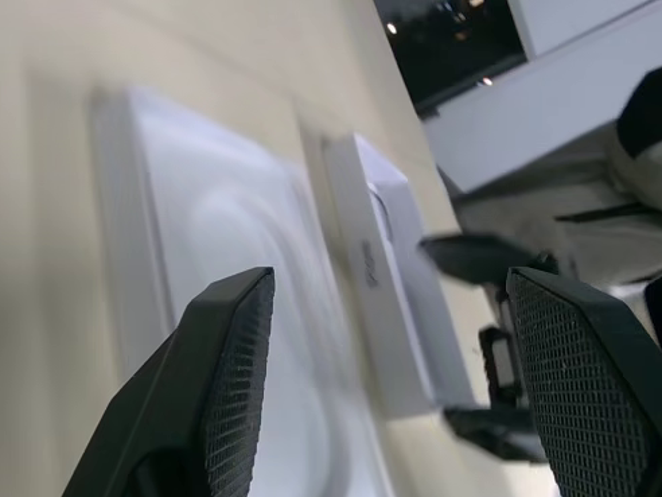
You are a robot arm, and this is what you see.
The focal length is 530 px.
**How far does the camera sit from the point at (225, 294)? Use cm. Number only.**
8.3

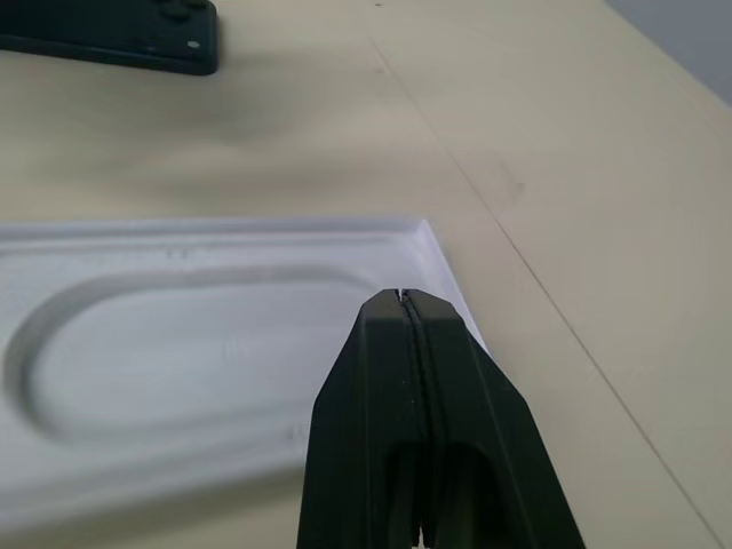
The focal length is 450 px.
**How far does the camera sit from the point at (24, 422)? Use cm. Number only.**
12.8

